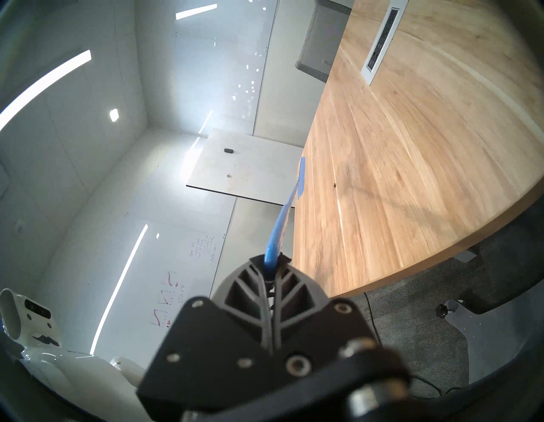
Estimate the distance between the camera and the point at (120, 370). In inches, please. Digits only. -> 12.8
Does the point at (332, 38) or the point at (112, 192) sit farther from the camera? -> point at (112, 192)
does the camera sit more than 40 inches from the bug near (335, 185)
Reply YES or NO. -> NO
